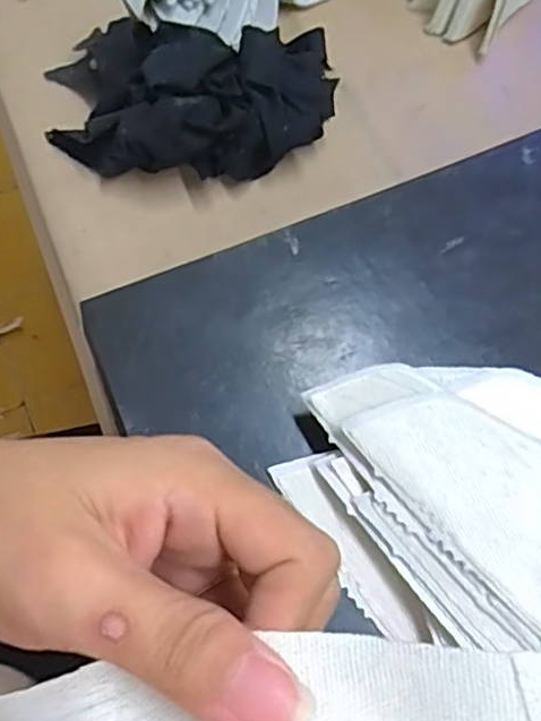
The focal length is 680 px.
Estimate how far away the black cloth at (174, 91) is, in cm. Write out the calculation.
Endpoints: (47, 77), (336, 89)
Actual span ≈ 15.0 cm
Span in pixels = √((336 − 47)² + (89 − 77)²) = 289 px
Depth = focal length × actual span ÷ span in pixels = 680 × 15.0 ÷ 289 = 35.3 cm
